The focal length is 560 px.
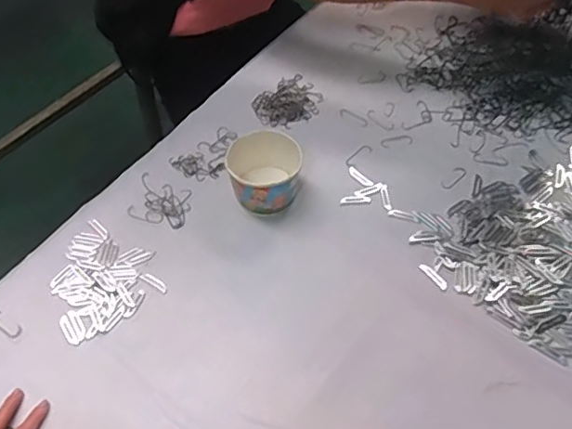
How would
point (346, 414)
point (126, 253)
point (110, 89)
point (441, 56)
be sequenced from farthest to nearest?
point (110, 89)
point (441, 56)
point (126, 253)
point (346, 414)

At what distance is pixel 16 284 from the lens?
2.249 ft

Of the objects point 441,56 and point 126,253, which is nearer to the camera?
point 126,253

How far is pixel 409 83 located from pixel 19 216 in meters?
1.317

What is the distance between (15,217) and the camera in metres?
1.692

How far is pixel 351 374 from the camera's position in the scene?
61.6cm

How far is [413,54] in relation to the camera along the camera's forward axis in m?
0.914

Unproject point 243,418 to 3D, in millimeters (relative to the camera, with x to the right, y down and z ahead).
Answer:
(-45, 216, 596)

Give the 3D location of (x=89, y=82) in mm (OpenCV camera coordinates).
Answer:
(-554, -373, 1561)

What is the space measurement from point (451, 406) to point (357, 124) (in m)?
0.409

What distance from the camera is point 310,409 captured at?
59.9cm

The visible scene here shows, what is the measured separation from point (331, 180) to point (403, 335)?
0.767 ft

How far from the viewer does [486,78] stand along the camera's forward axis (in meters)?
0.878

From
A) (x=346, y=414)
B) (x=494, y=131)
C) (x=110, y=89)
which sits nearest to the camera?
(x=346, y=414)

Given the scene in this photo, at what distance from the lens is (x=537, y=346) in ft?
2.077

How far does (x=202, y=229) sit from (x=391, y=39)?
1.523 ft

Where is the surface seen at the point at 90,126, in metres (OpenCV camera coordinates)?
(-0.588, -0.264, 1.666)

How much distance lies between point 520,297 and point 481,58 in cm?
41.8

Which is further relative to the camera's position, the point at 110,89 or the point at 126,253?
the point at 110,89

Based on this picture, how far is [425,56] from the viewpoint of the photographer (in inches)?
35.88

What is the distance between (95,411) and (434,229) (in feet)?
1.494

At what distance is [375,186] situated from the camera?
76.4cm

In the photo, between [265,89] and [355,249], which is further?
[265,89]
